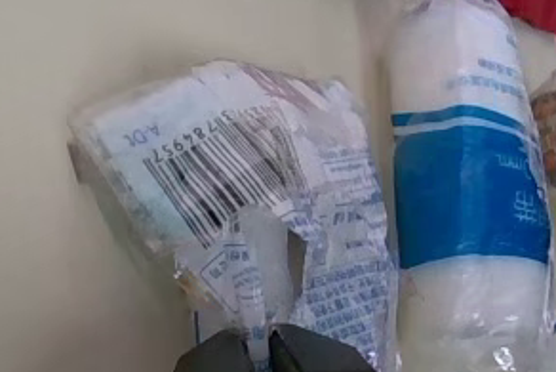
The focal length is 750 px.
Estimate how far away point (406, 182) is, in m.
0.188
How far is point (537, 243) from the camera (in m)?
0.186
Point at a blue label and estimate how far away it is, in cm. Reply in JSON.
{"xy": [469, 197], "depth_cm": 17.8}
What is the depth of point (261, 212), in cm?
11.0
